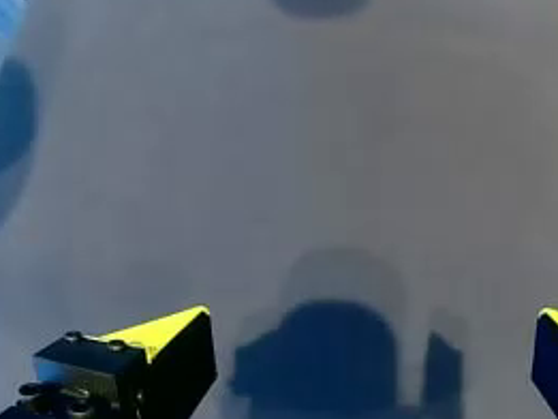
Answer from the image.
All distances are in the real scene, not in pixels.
Operator: The spot at column 180, row 253 from the spot at column 24, row 184, distance? Answer in a sentence.
Robot: distance from the spot at column 180, row 253 to the spot at column 24, row 184 is roughly 13.8 centimetres
Operator: Relative to the camera, is the spot at column 60, row 37 nearer than the spot at column 180, row 253?
Robot: no
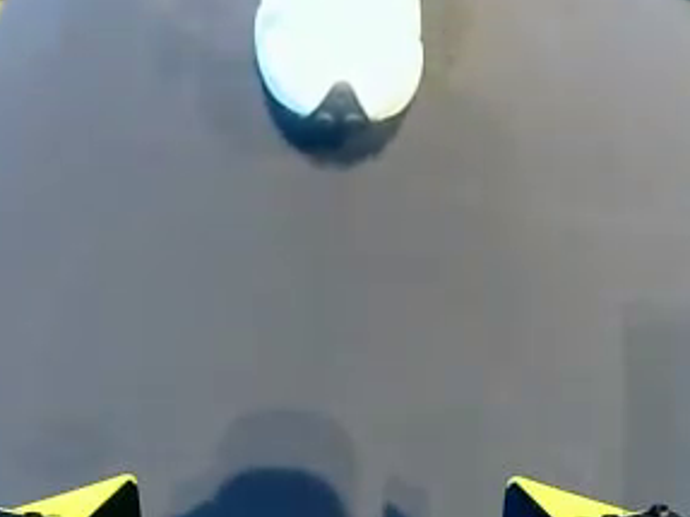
Operator: The spot at column 135, row 203 from the spot at column 561, row 131, distance? Answer in a sentence.
Robot: distance from the spot at column 135, row 203 to the spot at column 561, row 131 is roughly 28.5 centimetres
Operator: Relative to the camera, is the spot at column 301, row 506 nearer than the spot at column 135, row 203?
Robot: yes
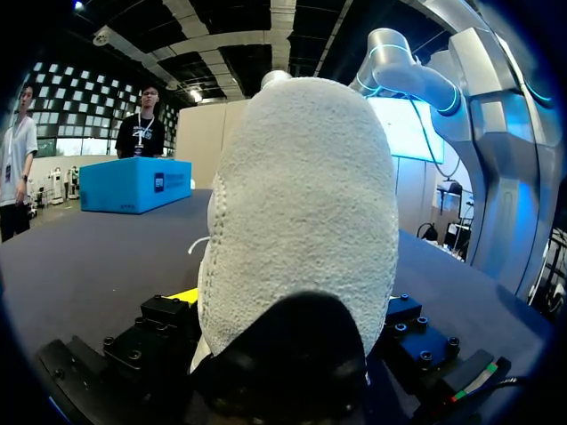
Operator: The spot at column 191, row 71 from the spot at column 220, row 108, distance? Answer in a sentence.
Robot: distance from the spot at column 191, row 71 to the spot at column 220, row 108 is roughly 363.7 centimetres
Operator: Relative to the camera, is the spot at column 179, row 145 nearer than the spot at column 143, row 120?
Robot: no
